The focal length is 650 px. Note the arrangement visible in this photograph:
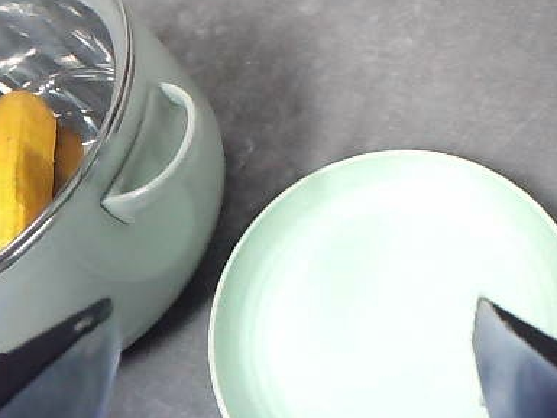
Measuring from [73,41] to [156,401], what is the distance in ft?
0.80

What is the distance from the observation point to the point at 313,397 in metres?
0.36

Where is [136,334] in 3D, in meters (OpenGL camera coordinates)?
(-0.083, -0.074, -0.388)

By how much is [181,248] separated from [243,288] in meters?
0.05

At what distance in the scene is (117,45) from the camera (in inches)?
13.74

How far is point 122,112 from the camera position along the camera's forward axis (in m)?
0.32

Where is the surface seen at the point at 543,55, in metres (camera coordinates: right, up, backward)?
(0.170, 0.099, -0.413)

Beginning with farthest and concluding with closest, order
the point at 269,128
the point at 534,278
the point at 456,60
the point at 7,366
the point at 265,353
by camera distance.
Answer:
the point at 269,128 > the point at 456,60 > the point at 265,353 > the point at 534,278 > the point at 7,366

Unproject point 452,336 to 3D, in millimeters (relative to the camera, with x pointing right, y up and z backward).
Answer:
(93, -68, -349)

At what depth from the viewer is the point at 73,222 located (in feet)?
1.02

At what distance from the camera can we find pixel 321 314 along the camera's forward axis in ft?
1.25

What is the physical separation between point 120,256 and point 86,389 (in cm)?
23.5

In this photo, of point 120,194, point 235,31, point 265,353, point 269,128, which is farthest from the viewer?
point 235,31

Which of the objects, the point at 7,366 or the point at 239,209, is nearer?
the point at 7,366

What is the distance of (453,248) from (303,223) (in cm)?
9.2

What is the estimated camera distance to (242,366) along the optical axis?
375 mm

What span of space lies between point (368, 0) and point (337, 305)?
0.795 ft

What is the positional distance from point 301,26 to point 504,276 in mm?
254

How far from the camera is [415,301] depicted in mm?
365

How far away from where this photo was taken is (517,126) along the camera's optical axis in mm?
397

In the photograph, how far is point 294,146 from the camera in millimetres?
450

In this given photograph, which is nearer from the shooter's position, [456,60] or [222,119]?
[456,60]
